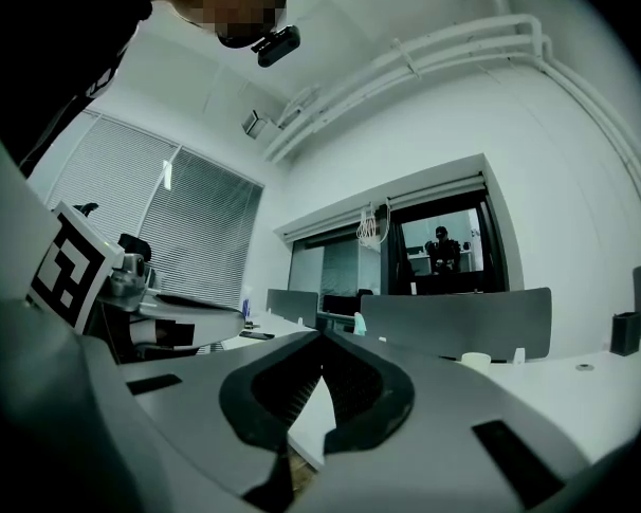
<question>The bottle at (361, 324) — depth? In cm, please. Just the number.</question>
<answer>35.6</answer>
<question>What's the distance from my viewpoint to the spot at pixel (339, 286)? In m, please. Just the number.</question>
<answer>1.827</answer>
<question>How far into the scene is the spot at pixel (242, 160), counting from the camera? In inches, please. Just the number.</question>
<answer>70.4</answer>
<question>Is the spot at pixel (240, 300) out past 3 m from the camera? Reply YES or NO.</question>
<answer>NO</answer>
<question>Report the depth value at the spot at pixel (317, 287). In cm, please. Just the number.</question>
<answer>207.1</answer>
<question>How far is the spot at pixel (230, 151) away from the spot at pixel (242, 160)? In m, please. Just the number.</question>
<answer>0.199</answer>
